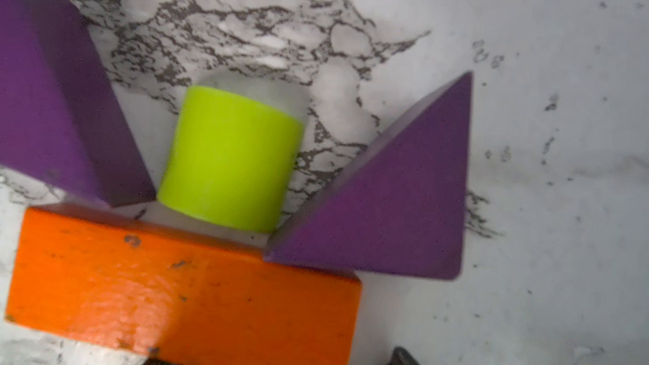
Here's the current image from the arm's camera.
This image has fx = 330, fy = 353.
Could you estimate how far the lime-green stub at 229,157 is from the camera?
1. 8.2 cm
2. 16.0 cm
1.
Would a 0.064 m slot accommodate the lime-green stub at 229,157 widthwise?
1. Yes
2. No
1.
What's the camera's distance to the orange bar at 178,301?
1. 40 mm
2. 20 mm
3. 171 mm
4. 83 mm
4.
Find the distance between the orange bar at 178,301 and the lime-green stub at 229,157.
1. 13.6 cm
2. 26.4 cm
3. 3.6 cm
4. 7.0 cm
3.
